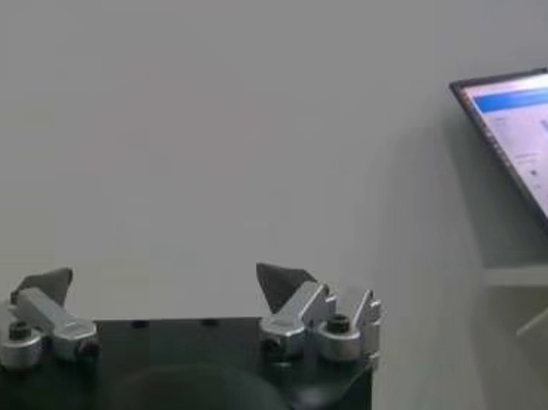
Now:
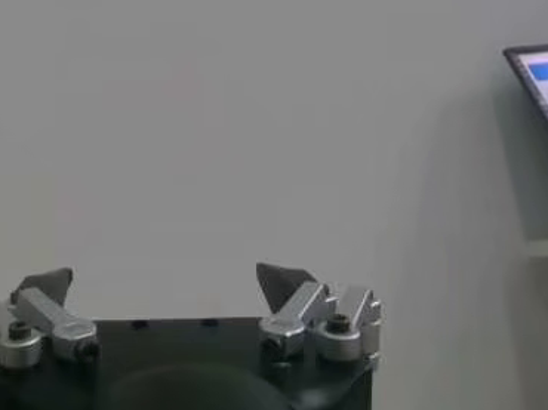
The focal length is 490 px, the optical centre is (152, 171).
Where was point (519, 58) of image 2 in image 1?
[464, 91]
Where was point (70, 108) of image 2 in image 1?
[27, 157]
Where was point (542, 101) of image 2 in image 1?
[488, 132]
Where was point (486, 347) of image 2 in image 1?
[452, 378]
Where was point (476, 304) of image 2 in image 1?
[439, 335]
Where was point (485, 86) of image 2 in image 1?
[434, 118]
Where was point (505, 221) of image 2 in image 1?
[462, 250]
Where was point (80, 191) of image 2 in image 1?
[40, 242]
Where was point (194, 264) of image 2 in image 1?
[159, 310]
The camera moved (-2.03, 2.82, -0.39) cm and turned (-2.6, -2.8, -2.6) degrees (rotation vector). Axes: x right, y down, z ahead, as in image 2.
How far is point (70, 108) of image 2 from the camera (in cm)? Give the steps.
Same point in image 1: (27, 157)
Lens distortion: small
Corrected for the turn = (27, 157) rotated by (2.6, 2.8, 2.6) degrees = (53, 130)
Disparity in y = 130 - 108 = 22 px
Pixels from centre = 130 - 171 = -41 px
Depth = (focal length * move down - pixels from centre * move ahead) / disparity = (490 * 2.82 - (-41) * (-0.39)) / 22 = (1381.8 - 15.99) / 22 = 1365.81 / 22 = 62.1 cm
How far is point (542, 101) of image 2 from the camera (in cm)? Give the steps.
Same point in image 1: (488, 132)
Lens distortion: too large to triangulate
Depth by eye ≈ 55.7 cm
